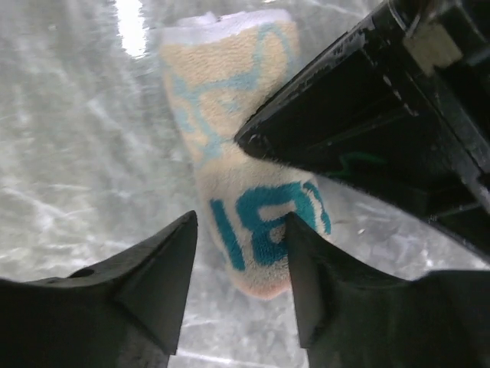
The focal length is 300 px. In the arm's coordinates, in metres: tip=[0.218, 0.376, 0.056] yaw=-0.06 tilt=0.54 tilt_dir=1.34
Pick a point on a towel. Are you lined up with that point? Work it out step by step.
Towel: at (225, 63)
Going straight down, the gripper lands at: (240, 219)
Gap right in the image ≈ -0.005 m
Gap up in the image ≈ 0.072 m
Image right, in the arm's axes = (cos(yaw), sin(yaw)) = (cos(-0.06), sin(-0.06)) = (0.998, -0.060)
Image up, in the arm's axes = (-sin(yaw), cos(yaw)) = (0.060, 0.998)
Move = gap right · image right + gap up · image up = -0.005 · (0.998, -0.060) + 0.072 · (0.060, 0.998) = (-0.001, 0.072) m
New position = tip + move = (0.218, 0.376) + (-0.001, 0.072) = (0.217, 0.448) m
Distance to move = √((-0.001)² + 0.072²) = 0.072 m
Lined up (within 0.02 m)? 0.072 ≥ 0.02, so no
